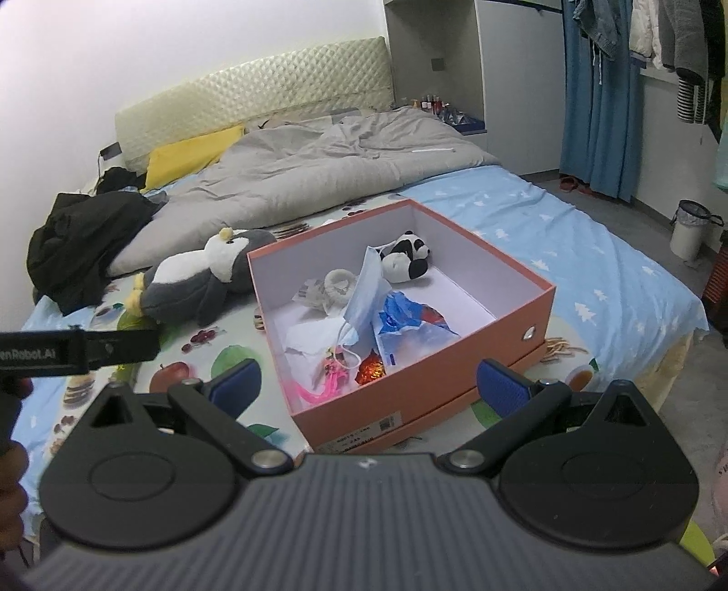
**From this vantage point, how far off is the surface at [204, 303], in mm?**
around 567 mm

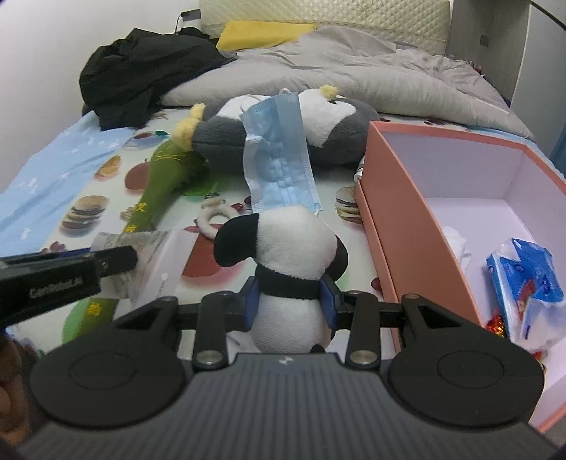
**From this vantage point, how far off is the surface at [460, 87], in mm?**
around 785 mm

